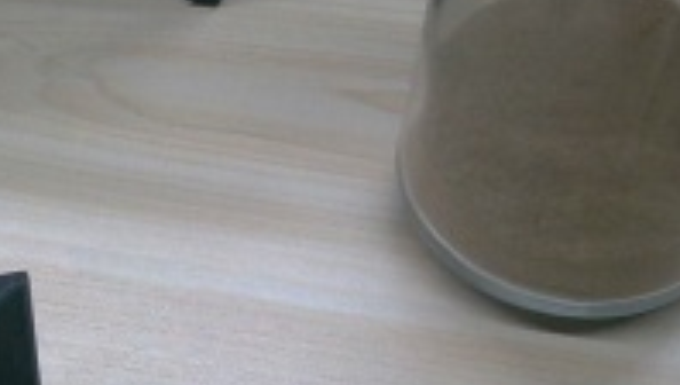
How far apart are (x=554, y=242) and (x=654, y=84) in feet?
0.077

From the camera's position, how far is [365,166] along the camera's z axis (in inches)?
5.06

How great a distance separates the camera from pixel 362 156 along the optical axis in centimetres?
13.0

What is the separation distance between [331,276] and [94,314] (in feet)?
0.115

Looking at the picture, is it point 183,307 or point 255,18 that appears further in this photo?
point 255,18

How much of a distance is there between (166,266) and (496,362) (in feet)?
0.166

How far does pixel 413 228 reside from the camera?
0.384 feet

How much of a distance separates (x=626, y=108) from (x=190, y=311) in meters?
0.064

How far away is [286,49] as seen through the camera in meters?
0.153

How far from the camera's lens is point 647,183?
9.1 cm

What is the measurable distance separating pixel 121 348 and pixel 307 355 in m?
0.026

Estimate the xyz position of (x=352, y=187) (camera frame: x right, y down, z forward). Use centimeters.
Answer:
(0.2, -0.1, 12.5)

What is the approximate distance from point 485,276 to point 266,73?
65 millimetres

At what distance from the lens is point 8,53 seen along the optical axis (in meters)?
0.151

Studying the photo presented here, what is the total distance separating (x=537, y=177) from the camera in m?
0.093

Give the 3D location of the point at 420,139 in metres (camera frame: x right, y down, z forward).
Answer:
(0.011, -0.007, 0.107)

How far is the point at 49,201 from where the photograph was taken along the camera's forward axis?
4.81 inches

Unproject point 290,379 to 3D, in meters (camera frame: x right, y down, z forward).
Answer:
(-0.007, 0.025, 0.099)

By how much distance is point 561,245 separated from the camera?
97 mm

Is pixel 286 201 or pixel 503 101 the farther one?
pixel 286 201

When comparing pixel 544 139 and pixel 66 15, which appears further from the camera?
pixel 66 15
